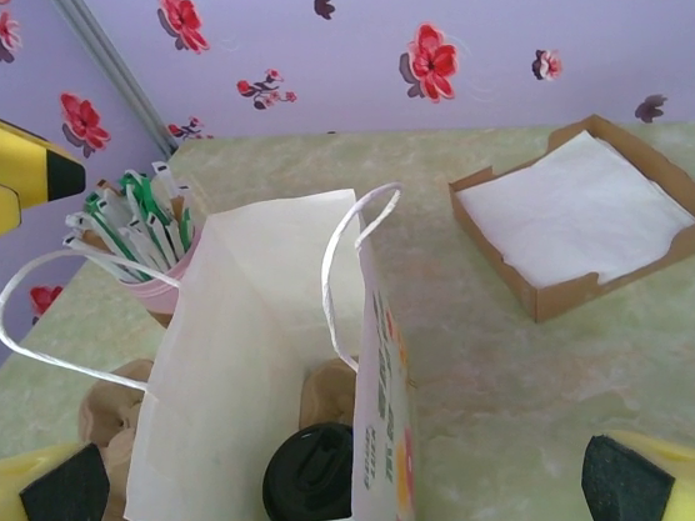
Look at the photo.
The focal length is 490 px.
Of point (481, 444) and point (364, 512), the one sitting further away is point (481, 444).
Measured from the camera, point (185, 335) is 12.3 inches away.
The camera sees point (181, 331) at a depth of 12.1 inches.
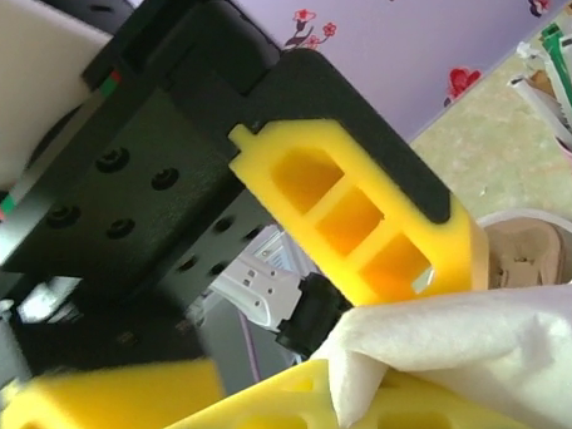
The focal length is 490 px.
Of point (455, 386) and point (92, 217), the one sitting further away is point (92, 217).
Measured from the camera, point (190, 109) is 3.7 inches away.
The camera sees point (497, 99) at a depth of 27.4 inches.
